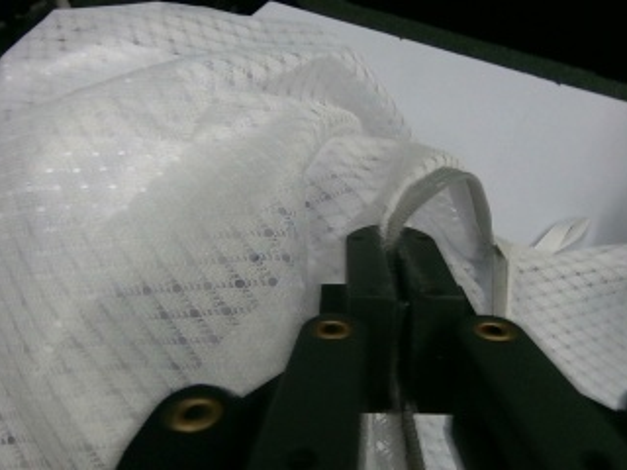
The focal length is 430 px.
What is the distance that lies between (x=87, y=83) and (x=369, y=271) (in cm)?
19.1

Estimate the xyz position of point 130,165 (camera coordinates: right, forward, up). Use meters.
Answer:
(-0.088, 0.212, 0.033)

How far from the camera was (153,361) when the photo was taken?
0.195m

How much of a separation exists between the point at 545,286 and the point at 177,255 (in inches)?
7.08

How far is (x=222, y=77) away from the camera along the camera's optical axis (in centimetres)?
21.6

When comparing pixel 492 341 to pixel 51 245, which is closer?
pixel 492 341

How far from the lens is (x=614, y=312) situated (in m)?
0.195

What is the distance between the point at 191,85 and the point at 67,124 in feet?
0.191

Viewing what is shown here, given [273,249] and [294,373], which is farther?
[273,249]

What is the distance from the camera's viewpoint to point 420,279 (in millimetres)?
85

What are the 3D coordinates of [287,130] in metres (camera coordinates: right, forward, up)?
(-0.013, 0.216, 0.053)

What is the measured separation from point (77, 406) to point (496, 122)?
0.286 meters

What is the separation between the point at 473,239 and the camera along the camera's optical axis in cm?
20.0

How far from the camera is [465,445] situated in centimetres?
6.9

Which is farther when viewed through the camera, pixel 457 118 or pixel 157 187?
pixel 457 118

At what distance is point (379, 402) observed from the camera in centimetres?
7.9

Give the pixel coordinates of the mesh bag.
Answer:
[130, 243]

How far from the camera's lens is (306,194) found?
0.205 m
